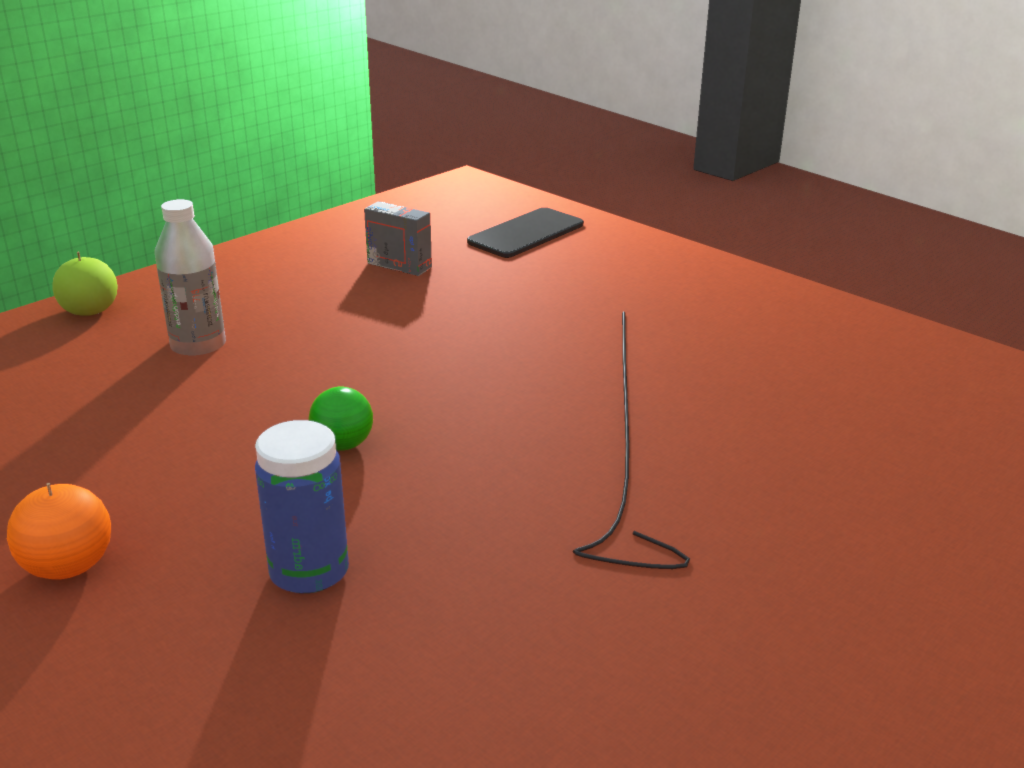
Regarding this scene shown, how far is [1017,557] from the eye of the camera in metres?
0.862

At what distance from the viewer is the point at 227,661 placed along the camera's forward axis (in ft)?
2.482

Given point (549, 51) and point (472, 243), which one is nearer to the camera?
point (472, 243)

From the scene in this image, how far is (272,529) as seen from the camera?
0.788m

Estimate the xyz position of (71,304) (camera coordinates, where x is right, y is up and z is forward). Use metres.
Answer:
(-0.480, 0.087, 1.188)

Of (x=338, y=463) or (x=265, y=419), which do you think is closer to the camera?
(x=338, y=463)

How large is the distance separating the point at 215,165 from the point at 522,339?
0.705 m

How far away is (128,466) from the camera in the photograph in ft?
3.157

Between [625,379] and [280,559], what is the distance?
0.432m

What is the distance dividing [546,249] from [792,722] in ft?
2.620

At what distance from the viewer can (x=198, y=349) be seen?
1.139 metres

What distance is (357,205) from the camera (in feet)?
5.002

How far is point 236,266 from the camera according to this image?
4.396ft

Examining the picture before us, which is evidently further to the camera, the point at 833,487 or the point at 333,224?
the point at 333,224

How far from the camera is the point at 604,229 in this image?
145.5 cm

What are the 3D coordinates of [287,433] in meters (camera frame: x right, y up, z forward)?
(-0.162, -0.036, 0.785)

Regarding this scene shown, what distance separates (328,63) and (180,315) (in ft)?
2.440
